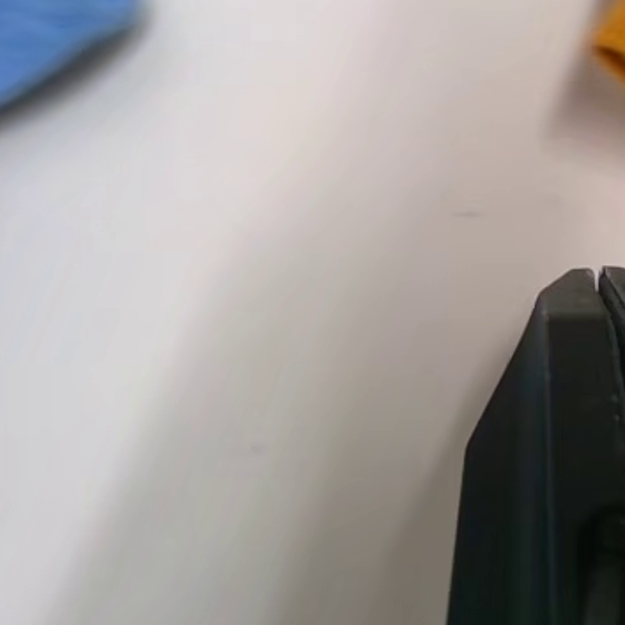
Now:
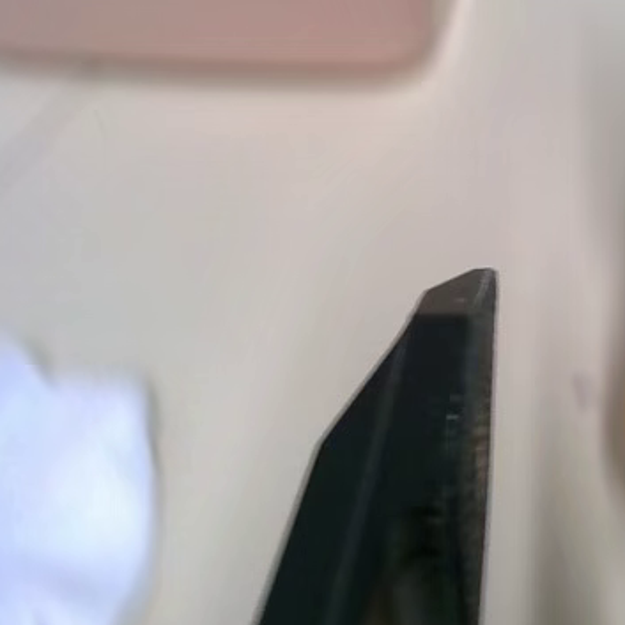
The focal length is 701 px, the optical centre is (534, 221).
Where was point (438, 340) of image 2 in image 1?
on the gripper
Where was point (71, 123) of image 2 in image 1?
out of view
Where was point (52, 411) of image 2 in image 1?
out of view
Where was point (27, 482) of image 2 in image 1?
out of view
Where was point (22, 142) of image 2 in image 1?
out of view
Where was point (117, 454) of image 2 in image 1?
out of view
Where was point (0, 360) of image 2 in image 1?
out of view
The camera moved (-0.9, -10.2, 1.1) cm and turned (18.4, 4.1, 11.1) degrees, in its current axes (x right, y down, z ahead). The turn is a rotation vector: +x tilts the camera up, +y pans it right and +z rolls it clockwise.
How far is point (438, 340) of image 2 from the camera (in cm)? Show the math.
Same point in image 1: it moves with the camera, so can't triangulate
Estimated depth ≈ 7.3 cm
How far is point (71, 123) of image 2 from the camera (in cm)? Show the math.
Same point in image 1: out of view, so can't triangulate
Estimated depth ≈ 32.6 cm
